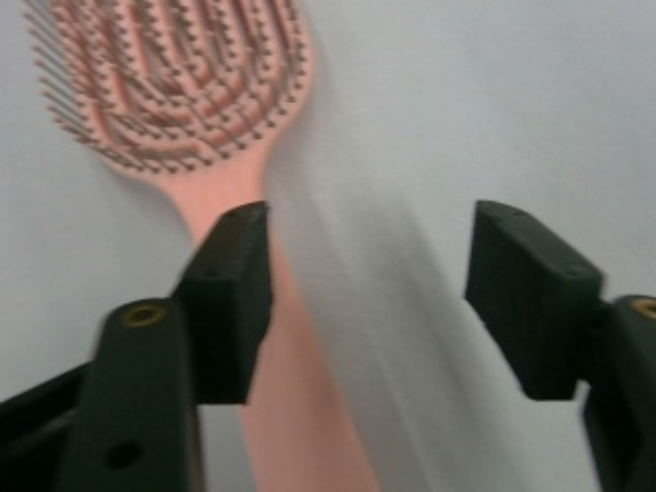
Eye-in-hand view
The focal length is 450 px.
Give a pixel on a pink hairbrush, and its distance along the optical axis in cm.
(203, 134), 11.7 centimeters
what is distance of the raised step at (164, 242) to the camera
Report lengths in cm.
Not visible
